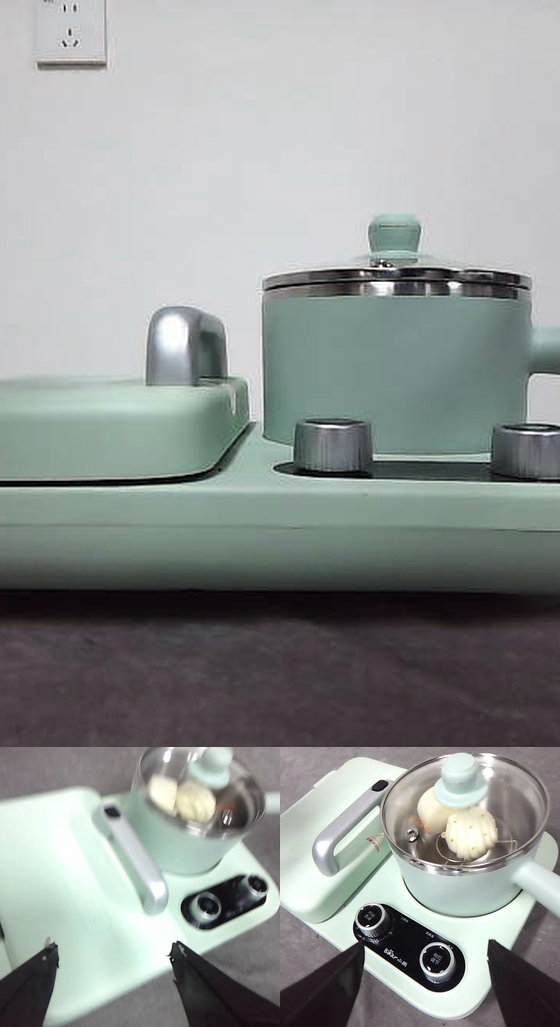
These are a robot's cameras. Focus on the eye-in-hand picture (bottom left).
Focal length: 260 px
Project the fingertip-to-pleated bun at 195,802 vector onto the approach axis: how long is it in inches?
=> Roughly 9.6 inches ahead of the tips.
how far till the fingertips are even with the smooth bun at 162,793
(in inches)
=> 9.3 inches or so.
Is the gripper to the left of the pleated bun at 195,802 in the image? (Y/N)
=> Y
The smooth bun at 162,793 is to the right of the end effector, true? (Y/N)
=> Y
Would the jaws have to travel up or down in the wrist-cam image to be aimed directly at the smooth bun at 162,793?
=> Shift up, then it points at the smooth bun at 162,793.
